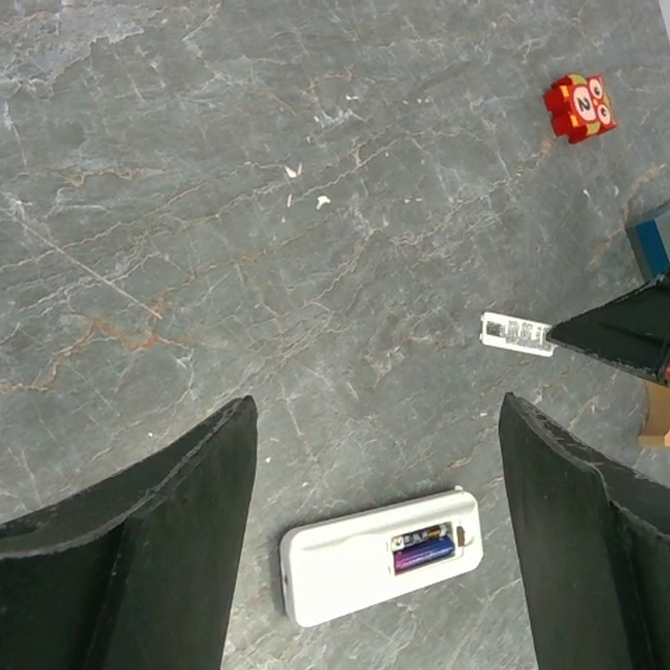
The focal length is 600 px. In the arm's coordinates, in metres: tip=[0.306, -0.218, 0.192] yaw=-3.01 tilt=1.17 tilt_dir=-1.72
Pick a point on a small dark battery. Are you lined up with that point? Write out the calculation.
Small dark battery: at (429, 552)
Spot straight below the gripper: (175, 439)
Gap right in the picture ≈ 0.146 m
Gap up in the picture ≈ -0.062 m
Picture right, in the arm's axes = (cos(yaw), sin(yaw)) = (cos(-3.01), sin(-3.01)) = (-0.991, -0.131)
Picture up, in the arm's axes = (-sin(yaw), cos(yaw)) = (0.131, -0.991)
Move = gap right * picture right + gap up * picture up = 0.146 * (-0.991, -0.131) + (-0.062) * (0.131, -0.991) = (-0.153, 0.042) m
Target = tip + move = (0.306, -0.218) + (-0.153, 0.042) = (0.153, -0.176) m
Length of the move = sqrt((-0.153)^2 + 0.042^2) = 0.159 m
Lined up (within 0.02 m)? 0.159 >= 0.02, so no
